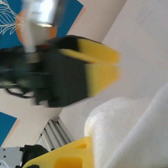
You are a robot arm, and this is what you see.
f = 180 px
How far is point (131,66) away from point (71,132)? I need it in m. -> 0.294 metres.
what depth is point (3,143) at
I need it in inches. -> 28.9 inches.
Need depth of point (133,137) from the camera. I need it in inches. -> 2.6 inches.
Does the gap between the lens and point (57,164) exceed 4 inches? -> No.
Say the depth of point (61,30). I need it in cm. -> 72.2 centimetres.
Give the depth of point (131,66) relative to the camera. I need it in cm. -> 50.7 centimetres.
